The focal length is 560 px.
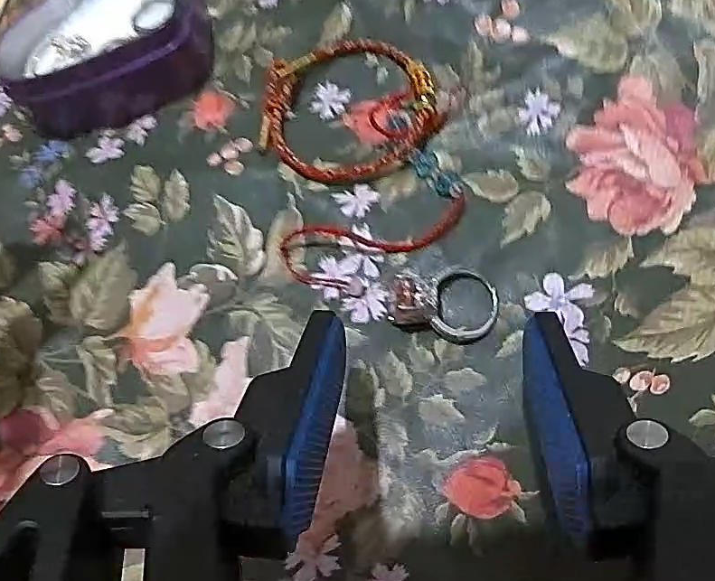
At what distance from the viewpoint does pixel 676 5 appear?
6.01 inches

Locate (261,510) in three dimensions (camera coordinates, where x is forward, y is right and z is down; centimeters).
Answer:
(7.5, -1.4, 3.2)

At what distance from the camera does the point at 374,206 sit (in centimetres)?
16.7

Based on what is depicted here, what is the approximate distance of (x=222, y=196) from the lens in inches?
7.01

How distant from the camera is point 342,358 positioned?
0.396ft

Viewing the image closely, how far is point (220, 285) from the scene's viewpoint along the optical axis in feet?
0.545

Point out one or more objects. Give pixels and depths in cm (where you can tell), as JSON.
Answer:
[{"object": "floral bedspread", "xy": [714, 45], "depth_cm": 14.7}, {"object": "thin red cord", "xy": [374, 240]}, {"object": "tin", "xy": [118, 87], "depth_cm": 18.4}, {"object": "red braided bracelet", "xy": [356, 128]}, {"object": "silver ring", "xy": [467, 310]}]

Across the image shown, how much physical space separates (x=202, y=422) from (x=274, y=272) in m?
0.049

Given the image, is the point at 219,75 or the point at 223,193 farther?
the point at 219,75

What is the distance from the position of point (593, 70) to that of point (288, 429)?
149 millimetres

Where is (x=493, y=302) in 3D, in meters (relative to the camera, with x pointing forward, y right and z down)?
(0.151, 0.037, 0.004)

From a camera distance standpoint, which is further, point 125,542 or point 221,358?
point 221,358

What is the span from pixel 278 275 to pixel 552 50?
0.116m

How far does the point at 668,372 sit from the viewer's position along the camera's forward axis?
11.9 cm

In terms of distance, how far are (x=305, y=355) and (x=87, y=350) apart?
0.306 feet

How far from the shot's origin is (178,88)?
0.195m

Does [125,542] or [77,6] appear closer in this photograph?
[125,542]

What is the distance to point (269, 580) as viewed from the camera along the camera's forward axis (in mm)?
126
